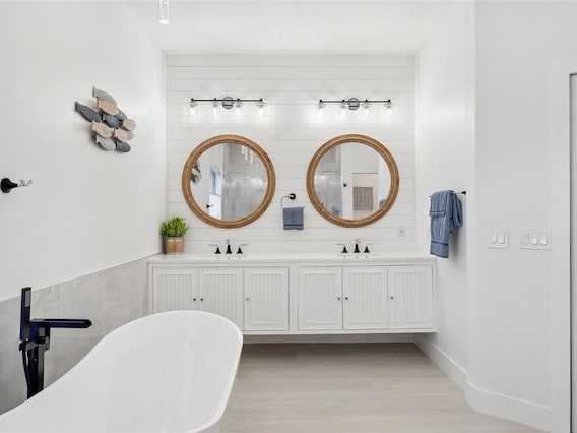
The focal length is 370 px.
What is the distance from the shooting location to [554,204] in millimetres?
2263

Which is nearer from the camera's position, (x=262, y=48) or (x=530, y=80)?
(x=530, y=80)

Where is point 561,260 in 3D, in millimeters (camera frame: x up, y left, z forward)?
(-273, -1685, 2241)

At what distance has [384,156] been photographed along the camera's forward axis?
3836 millimetres

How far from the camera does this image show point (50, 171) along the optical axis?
1.93 m

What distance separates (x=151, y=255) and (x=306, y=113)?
2.11m

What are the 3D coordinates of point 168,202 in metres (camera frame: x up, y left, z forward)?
(0.14, 1.25, 3.83)

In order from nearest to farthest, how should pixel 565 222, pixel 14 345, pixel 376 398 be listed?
pixel 14 345, pixel 565 222, pixel 376 398

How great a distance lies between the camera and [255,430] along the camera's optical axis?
2.30 metres

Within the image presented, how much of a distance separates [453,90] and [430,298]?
5.89 feet

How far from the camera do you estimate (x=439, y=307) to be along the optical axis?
3239mm

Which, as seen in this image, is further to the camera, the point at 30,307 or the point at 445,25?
the point at 445,25

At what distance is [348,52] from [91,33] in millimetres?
2447

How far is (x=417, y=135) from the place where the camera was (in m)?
3.85

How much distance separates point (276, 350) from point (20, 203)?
2.63m

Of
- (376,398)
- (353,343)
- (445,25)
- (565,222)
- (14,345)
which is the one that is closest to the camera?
(14,345)

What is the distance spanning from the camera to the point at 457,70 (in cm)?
288

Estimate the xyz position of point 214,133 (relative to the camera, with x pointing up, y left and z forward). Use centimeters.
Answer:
(87, 77, 386)

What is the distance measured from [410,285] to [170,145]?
277cm

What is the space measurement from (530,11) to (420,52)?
4.83 ft

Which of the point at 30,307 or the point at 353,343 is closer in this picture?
the point at 30,307

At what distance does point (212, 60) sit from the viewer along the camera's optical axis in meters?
3.83

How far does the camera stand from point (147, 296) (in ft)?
10.8
